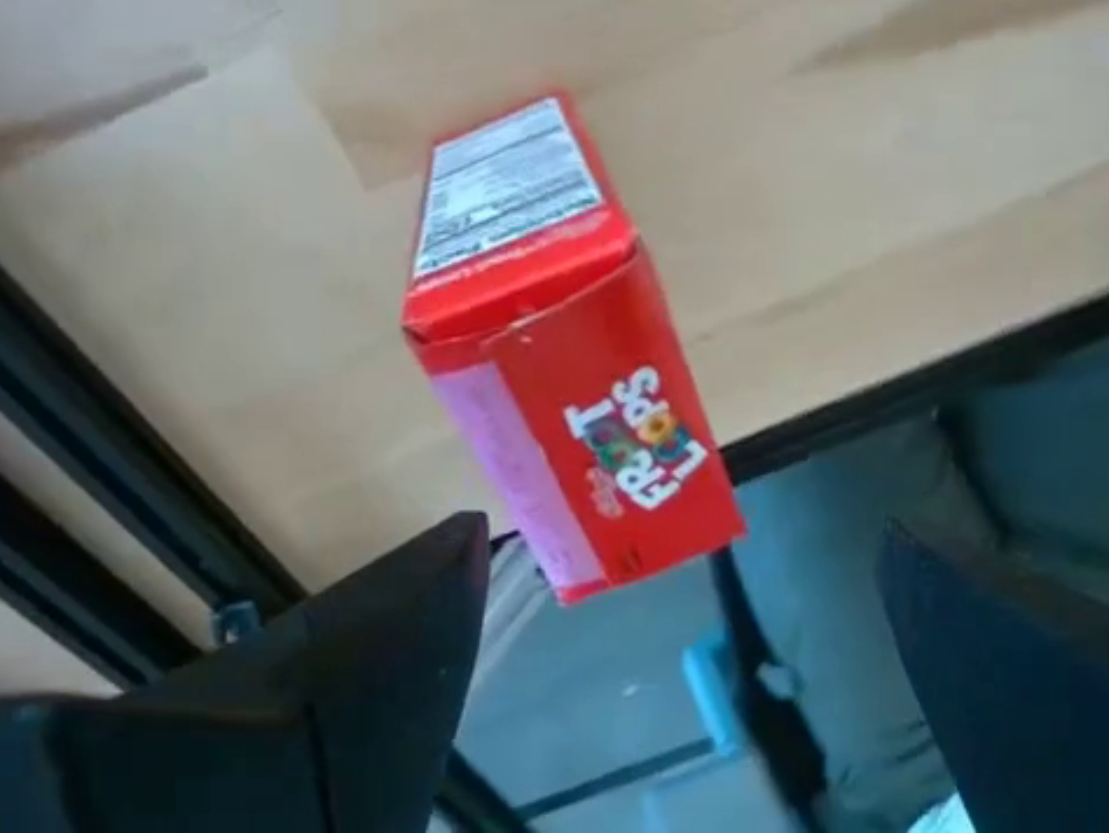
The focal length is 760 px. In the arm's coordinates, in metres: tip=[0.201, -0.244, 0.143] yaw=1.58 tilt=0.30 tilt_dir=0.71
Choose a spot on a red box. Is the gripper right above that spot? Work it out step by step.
Red box: at (576, 342)
Where the gripper would land: (643, 421)
Gap right in the image ≈ -0.012 m
Gap up in the image ≈ 0.016 m
Image right, in the arm's axes = (cos(yaw), sin(yaw)) = (cos(1.58), sin(1.58)) = (-0.009, 1.000)
Image up, in the arm's axes = (-sin(yaw), cos(yaw)) = (-1.000, -0.009)
Move = gap right × image right + gap up × image up = -0.012 × (-0.009, 1.000) + 0.016 × (-1.000, -0.009) = (-0.016, -0.012) m
Target = tip + move = (0.201, -0.244) + (-0.016, -0.012) = (0.185, -0.256) m
Distance to move = √((-0.016)² + (-0.012)²) = 0.02000 m
Lined up (within 0.02 m)? 0.02000 ≥ 0.02, so no
